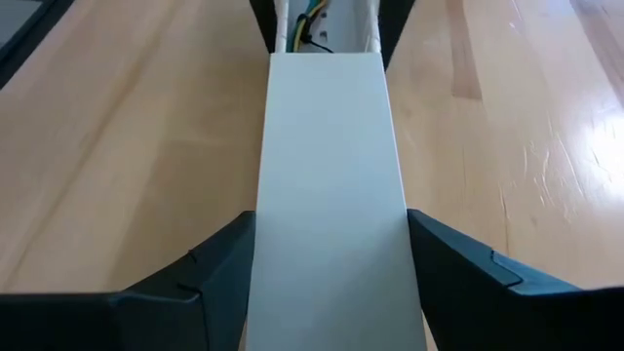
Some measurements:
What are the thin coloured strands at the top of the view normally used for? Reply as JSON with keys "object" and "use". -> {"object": "wires", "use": "carrying electrical power or signals"}
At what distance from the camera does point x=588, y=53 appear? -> 8.9 inches
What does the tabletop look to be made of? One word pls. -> Wood
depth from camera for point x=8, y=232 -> 5.8 inches
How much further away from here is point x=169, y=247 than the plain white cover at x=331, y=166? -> 1.4 inches
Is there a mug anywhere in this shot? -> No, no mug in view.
